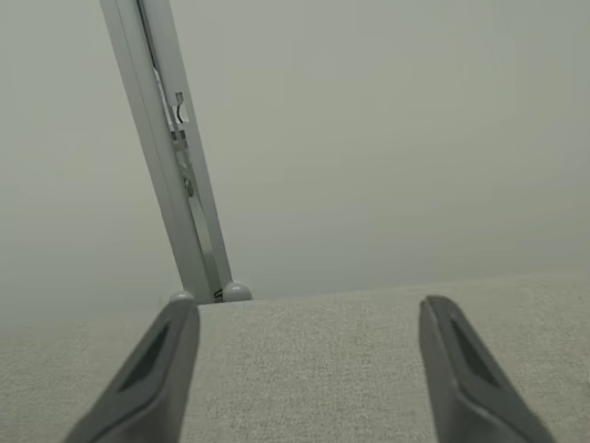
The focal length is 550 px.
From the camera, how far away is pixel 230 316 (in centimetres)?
44.1

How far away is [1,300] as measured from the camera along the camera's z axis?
815 millimetres

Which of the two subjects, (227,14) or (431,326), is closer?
(431,326)

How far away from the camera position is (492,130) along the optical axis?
651mm

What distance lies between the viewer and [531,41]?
61.0 centimetres

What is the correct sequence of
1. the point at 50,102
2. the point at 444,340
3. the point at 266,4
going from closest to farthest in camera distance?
the point at 444,340, the point at 266,4, the point at 50,102

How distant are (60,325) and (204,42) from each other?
1.200ft

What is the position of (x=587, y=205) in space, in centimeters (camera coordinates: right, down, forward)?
(35.7, -1.9, 66.7)

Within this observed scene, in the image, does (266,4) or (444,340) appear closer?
(444,340)

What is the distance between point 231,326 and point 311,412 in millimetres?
137

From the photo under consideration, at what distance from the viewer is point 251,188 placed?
0.722m

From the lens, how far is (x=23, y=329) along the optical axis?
485mm

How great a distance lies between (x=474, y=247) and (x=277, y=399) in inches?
18.38

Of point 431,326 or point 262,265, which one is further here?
point 262,265

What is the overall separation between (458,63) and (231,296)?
42.7cm

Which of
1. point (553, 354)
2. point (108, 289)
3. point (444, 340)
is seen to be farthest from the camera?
point (108, 289)

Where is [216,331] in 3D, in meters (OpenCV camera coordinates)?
(-0.061, 0.085, 0.416)

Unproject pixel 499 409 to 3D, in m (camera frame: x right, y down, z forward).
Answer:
(0.029, 0.027, 0.075)

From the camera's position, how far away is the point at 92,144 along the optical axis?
71.0cm

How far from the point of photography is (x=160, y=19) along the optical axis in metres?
0.655

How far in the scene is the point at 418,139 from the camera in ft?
2.189

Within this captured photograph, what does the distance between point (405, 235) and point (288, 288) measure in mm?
181

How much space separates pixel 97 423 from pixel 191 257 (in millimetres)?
704
